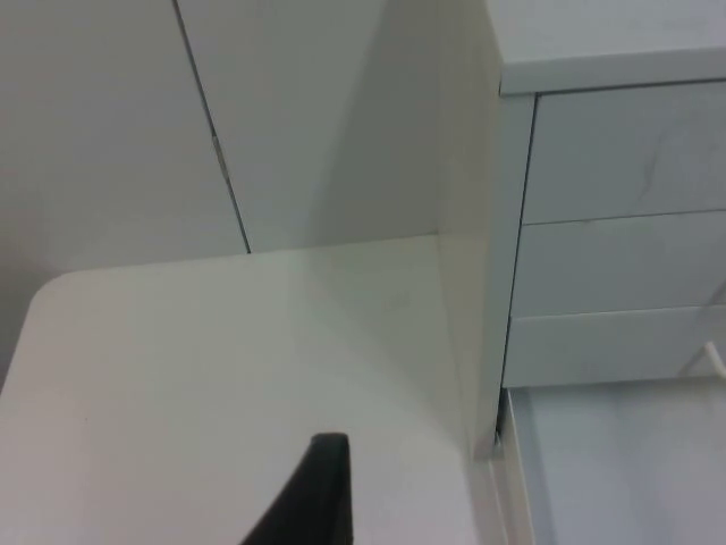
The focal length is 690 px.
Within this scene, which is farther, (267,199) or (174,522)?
(267,199)

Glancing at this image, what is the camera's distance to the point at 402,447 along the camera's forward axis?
0.55 metres

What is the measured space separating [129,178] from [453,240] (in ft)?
0.98

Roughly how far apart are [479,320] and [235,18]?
29.5cm

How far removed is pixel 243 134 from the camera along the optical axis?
60.2cm

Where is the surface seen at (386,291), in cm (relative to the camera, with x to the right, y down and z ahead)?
(1.8, 0.6, 66.8)

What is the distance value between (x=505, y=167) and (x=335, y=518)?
231 millimetres

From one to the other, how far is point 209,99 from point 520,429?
0.36 m

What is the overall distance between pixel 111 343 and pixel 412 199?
31.2 centimetres

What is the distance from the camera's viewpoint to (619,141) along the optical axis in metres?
0.31

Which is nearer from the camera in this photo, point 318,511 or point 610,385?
point 318,511

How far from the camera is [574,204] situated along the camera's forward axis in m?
0.34

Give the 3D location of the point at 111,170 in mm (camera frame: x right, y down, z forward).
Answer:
(-227, -101, 621)

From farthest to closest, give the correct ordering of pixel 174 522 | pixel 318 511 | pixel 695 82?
pixel 174 522, pixel 695 82, pixel 318 511

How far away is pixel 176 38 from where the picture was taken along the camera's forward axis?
53.2cm

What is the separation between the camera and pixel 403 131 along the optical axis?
2.005ft

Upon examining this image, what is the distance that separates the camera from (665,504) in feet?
1.59

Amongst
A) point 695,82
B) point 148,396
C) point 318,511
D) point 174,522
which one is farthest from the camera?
point 148,396

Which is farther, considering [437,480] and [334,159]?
[334,159]

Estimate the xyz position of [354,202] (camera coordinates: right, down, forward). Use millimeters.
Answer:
(-12, -80, 670)

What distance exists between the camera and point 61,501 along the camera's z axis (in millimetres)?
540

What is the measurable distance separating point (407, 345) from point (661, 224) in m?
0.30

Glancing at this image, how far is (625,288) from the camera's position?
393mm
